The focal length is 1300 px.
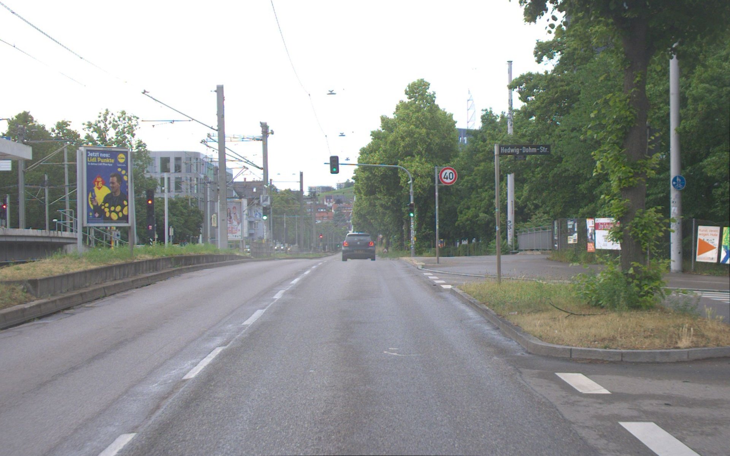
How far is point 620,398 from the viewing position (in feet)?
34.1

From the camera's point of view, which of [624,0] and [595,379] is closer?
[595,379]

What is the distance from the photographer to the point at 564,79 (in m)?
46.4

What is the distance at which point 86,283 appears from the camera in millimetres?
23861

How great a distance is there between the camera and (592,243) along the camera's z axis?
47290mm

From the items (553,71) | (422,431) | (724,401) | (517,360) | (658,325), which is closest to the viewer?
(422,431)

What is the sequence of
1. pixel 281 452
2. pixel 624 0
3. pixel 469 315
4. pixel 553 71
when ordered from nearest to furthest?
pixel 281 452, pixel 624 0, pixel 469 315, pixel 553 71

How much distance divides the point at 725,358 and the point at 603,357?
1.52 meters

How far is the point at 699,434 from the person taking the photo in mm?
8784

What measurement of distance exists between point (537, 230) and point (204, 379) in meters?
59.4

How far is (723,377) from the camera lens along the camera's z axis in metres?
12.1

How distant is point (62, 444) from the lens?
862cm

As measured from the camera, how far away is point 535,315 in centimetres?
1687

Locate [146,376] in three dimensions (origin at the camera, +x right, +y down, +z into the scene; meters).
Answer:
(-2.01, 1.41, 12.12)

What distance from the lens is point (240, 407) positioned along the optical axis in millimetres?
9991

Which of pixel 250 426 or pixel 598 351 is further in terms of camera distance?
pixel 598 351

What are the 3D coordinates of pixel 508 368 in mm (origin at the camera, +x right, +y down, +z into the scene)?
(1396, 1381, 12441)

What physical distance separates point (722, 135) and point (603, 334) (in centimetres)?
2606

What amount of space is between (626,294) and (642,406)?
20.0 ft

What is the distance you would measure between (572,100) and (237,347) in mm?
34608

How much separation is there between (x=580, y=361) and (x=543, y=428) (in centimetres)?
423

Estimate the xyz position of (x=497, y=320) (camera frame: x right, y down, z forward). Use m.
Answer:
(1.88, 1.35, 18.22)

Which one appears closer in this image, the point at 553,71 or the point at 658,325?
the point at 658,325
